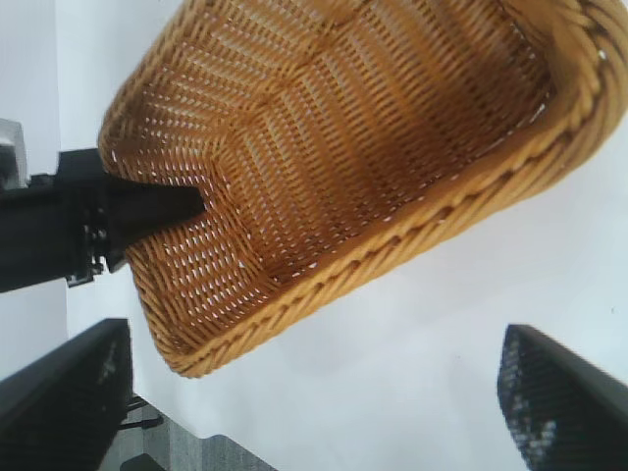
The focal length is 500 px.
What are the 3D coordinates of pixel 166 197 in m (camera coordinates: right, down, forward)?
(-0.109, -0.022, 0.334)

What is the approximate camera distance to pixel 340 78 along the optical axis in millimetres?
332

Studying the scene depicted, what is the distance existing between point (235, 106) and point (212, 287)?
12.8 centimetres

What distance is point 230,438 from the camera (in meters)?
0.49

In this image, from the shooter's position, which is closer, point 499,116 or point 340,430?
point 499,116

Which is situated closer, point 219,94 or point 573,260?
point 573,260

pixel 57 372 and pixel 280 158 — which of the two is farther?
pixel 280 158

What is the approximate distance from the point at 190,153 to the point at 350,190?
0.12 m

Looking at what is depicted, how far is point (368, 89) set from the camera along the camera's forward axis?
31.9cm

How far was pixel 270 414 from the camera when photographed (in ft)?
1.44

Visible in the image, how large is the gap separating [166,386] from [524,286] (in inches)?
17.36

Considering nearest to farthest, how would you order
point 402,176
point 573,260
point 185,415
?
point 573,260, point 402,176, point 185,415

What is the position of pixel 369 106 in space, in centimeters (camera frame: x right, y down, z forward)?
(2.5, -8.0, 32.0)

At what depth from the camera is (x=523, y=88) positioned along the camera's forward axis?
25.7 centimetres

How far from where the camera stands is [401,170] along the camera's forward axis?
30.8 cm

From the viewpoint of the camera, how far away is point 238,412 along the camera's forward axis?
0.47m

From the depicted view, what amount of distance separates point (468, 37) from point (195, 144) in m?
0.20

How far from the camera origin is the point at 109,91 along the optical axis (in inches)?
23.82

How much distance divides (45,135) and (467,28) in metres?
0.69

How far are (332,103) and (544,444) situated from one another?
272 mm

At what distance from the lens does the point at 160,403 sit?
58.0cm

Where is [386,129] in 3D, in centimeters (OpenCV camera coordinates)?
(3.5, -6.4, 31.3)

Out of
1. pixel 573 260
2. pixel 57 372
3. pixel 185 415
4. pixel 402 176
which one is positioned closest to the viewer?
pixel 57 372
